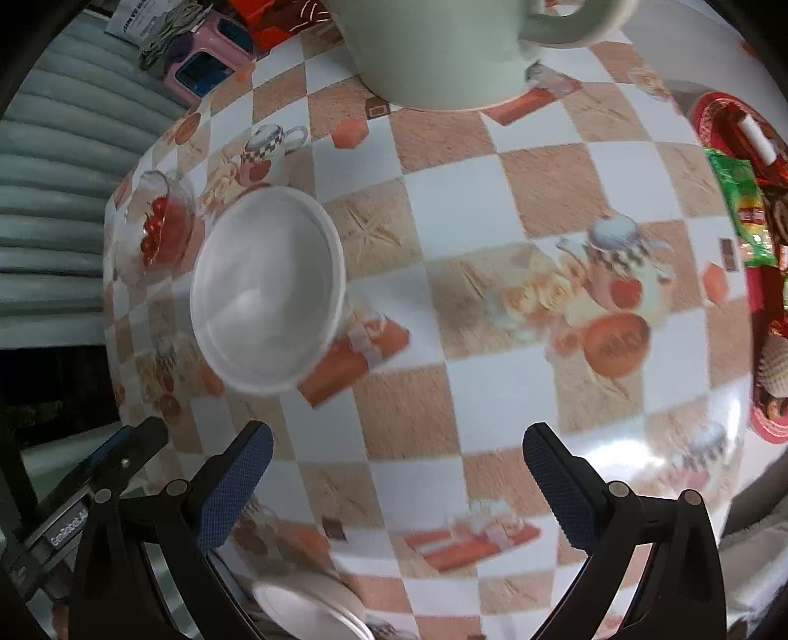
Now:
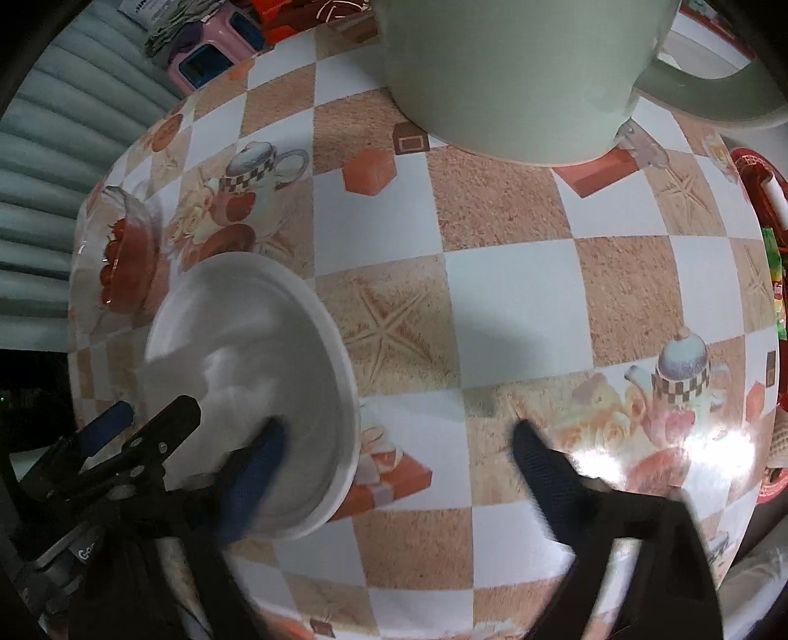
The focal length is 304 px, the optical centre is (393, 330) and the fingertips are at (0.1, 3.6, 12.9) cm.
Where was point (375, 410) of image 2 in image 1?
[364, 288]
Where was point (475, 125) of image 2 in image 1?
[416, 90]
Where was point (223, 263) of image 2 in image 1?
[255, 196]
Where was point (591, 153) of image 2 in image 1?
[509, 94]
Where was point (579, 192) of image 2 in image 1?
[502, 123]
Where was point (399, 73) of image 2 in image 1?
[362, 63]
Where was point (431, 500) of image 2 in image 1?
[412, 358]
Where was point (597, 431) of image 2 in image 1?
[539, 290]
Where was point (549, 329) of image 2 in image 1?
[483, 215]
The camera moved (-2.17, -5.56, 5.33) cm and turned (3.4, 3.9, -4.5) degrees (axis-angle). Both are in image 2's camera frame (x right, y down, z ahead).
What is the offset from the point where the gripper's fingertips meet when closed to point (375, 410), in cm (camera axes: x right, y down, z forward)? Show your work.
Match in image 1: (364, 288)
Lens distortion: small
With the camera's turn undone = (364, 288) rotated by (-3.4, -3.9, 4.5) degrees = (346, 303)
Parallax in y = 303 - 410 = -107 px
Pixels from centre = 303 - 330 = -27 px
Depth = (focal length * move down - pixels from centre * move ahead) / parallax = (304 * (-5.56) - (-27) * 5.33) / (-107) = (-1690.24 - (-143.91)) / (-107) = -1546.33 / (-107) = 14.5 cm
Right of the camera = (x - centre x) * depth / focal length = (375 - 393) * 14.5 / 304 = -0.9 cm
Down from the camera = (y - centre y) * depth / focal length = (410 - 330) * 14.5 / 304 = 3.8 cm
From the fingertips = (right, down, depth) - fingertips = (-0.9, 3.8, 14.5) - (0.1, 3.6, 12.9) = (-1.0, 0.2, 1.6) cm
Is that point where the fingertips would close? maybe
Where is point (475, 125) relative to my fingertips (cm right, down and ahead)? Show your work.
Match in image 1: (416, 90)
Lens distortion: noticeable, but triangulation still works here
With the camera's turn undone = (416, 90) rotated by (-3.4, -3.9, 4.5) degrees = (412, 121)
Parallax in x = 412 - 475 = -63 px
Pixels from centre = 412 - 393 = 19 px
Depth = (focal length * move right - pixels from centre * move ahead) / parallax = (304 * (-2.17) - 19 * 5.33) / (-63) = (-659.68 - 101.27) / (-63) = -760.95 / (-63) = 12.1 cm
Right of the camera ≈ 4.0 cm
Down from the camera ≈ -10.1 cm
From the fingertips = (right, down, depth) - fingertips = (4.0, -10.1, 12.1) - (0.1, 3.6, 12.9) = (3.9, -13.7, -0.8) cm
Is that point where the fingertips would close? no
